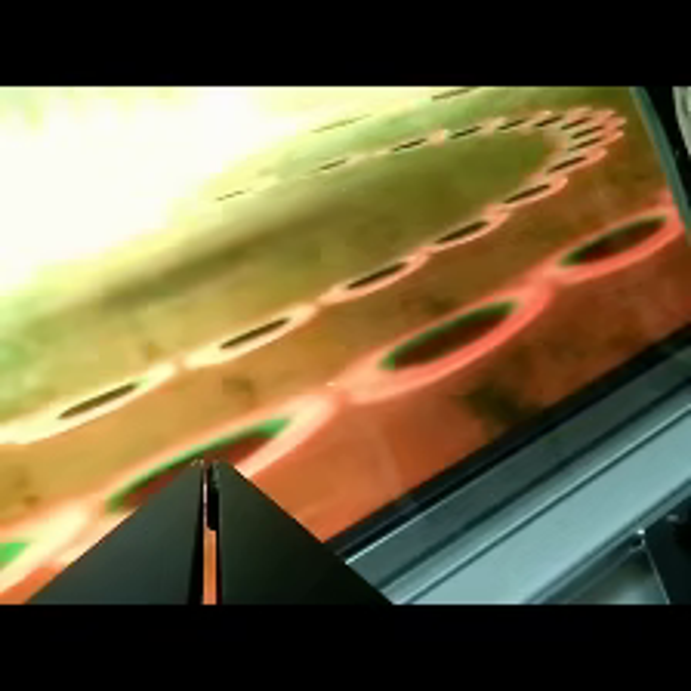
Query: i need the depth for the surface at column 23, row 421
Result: 42.0 cm
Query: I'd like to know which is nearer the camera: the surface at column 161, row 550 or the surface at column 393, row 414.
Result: the surface at column 161, row 550
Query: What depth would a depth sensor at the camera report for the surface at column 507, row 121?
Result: 53.6 cm
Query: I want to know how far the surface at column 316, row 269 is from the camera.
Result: 48.1 cm
